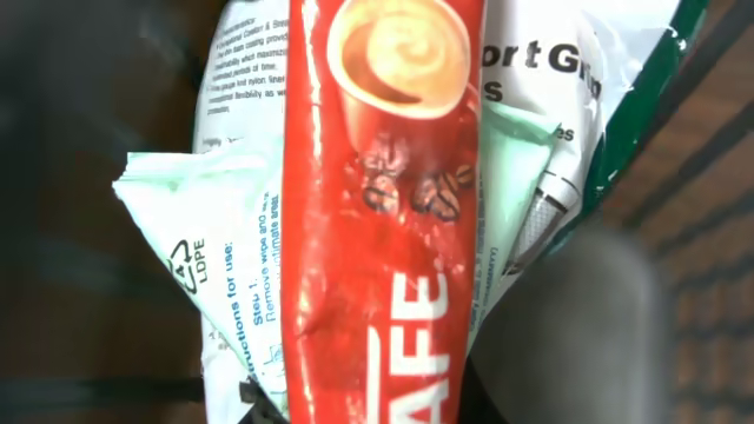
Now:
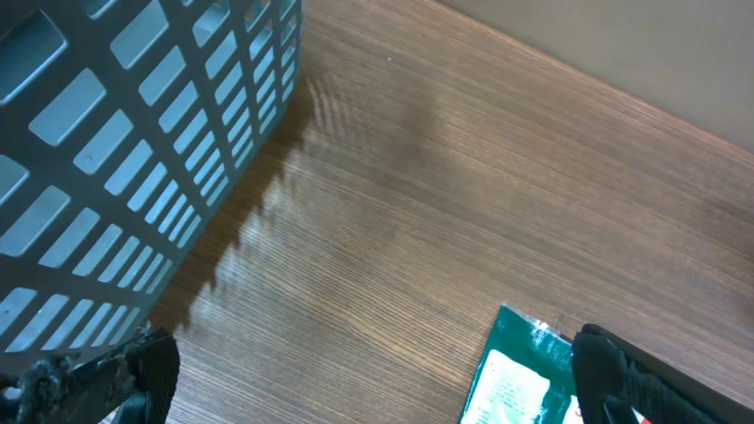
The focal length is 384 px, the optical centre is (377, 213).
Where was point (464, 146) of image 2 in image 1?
out of view
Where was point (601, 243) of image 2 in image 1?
out of view
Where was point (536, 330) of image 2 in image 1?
out of view
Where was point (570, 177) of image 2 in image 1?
out of view
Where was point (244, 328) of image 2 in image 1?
out of view
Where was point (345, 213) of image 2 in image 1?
out of view
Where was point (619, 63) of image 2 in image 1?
out of view
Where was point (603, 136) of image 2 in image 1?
out of view
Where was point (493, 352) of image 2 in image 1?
out of view
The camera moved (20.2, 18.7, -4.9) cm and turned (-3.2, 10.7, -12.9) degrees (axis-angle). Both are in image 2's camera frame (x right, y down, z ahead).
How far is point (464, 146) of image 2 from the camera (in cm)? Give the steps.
Same point in image 1: out of view, so can't triangulate
Estimated depth ≈ 39.7 cm
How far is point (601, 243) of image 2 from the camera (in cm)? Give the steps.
Same point in image 1: out of view, so can't triangulate
Estimated depth ≈ 37.5 cm
